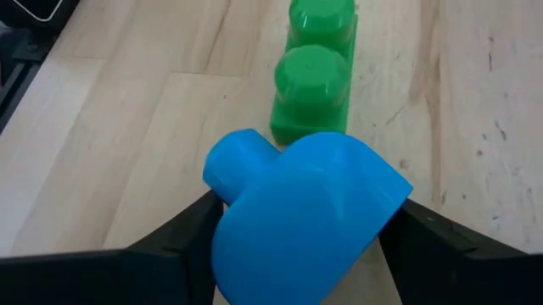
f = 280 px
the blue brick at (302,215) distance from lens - 6.6 centimeters.
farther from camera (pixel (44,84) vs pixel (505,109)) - Pixel (44,84).
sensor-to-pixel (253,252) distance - 6.8 centimeters.
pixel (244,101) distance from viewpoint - 13.0 centimeters.
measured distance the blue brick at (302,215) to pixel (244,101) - 7.8 centimeters.
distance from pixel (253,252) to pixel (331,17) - 8.1 centimeters.
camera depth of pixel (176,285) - 6.3 centimeters.
